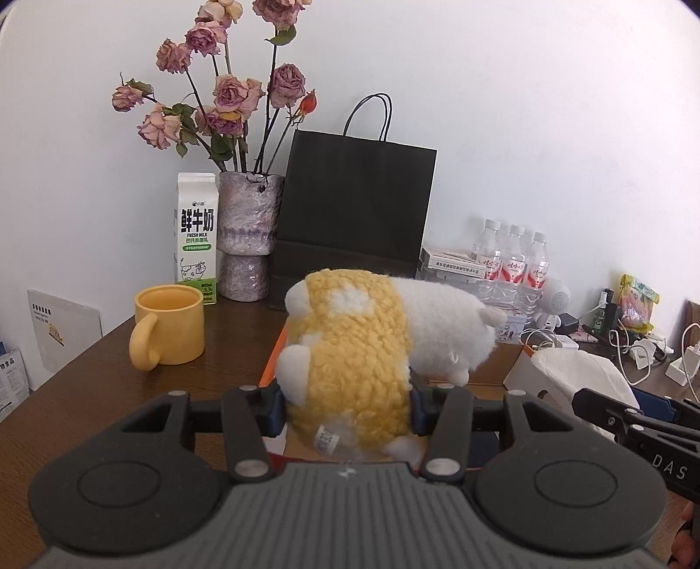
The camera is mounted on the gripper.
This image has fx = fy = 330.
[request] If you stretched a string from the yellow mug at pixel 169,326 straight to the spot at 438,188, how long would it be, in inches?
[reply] A straight line from the yellow mug at pixel 169,326 to the spot at 438,188 would be 21.8 inches long.
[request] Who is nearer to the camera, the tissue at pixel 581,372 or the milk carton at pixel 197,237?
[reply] Between the tissue at pixel 581,372 and the milk carton at pixel 197,237, the one closer to the camera is the tissue.
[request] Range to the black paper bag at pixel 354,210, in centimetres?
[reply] Along the camera's viewing axis, the black paper bag at pixel 354,210 is 55.0 centimetres out.
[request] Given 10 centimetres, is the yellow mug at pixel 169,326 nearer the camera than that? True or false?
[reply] false
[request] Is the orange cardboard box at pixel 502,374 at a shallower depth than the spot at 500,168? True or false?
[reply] true
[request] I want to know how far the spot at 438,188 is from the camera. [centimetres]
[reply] In camera coordinates, the spot at 438,188 has a depth of 63.4 centimetres.
